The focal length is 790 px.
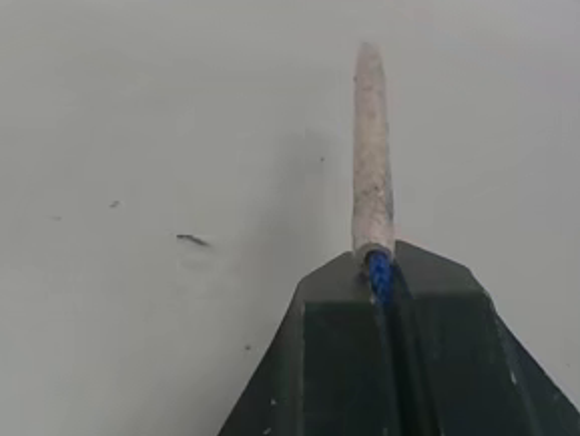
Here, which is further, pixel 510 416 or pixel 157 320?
pixel 157 320

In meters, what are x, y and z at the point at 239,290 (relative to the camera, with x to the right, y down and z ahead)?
(-0.008, 0.011, 0.120)

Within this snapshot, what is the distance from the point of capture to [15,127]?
0.423ft

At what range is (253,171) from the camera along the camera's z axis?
13.7 centimetres

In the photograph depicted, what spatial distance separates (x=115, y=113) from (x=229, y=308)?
0.140ft

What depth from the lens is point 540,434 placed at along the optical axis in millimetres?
64

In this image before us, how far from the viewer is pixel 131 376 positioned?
10.7 centimetres

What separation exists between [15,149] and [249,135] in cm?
4.0

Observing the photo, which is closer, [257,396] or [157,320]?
[257,396]

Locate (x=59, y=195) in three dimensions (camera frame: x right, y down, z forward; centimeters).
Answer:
(-3.6, -0.4, 12.3)

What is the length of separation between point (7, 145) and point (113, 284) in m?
0.03

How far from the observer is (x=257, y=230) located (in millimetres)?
129

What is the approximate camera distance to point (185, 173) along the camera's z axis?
133mm

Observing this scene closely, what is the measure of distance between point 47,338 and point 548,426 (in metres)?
0.07

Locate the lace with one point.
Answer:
(366, 153)

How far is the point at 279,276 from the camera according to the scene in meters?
0.12

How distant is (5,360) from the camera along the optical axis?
0.10 meters
